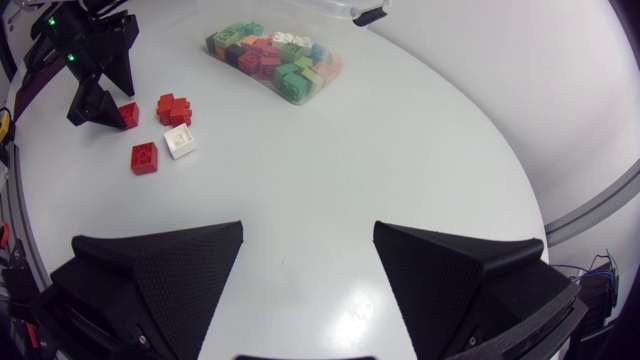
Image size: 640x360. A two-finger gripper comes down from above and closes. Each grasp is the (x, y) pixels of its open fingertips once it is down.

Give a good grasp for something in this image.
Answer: [[163, 154], [199, 135]]

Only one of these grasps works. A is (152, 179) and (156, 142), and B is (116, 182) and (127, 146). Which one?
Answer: A

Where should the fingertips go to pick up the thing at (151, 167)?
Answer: [[129, 165], [164, 157]]

